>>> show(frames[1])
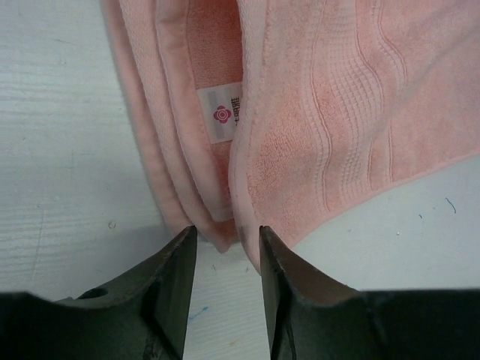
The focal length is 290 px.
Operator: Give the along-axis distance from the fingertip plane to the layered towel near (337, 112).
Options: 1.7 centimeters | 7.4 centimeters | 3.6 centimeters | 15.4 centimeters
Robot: 7.4 centimeters
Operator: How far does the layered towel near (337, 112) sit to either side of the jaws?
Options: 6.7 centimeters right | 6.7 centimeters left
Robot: 6.7 centimeters right
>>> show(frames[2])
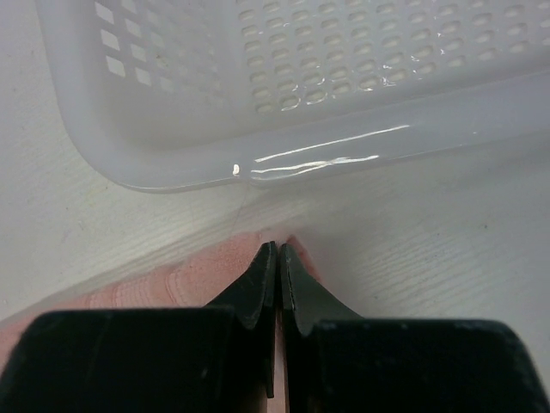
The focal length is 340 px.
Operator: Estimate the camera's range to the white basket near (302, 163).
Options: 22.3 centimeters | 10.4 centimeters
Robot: 10.4 centimeters
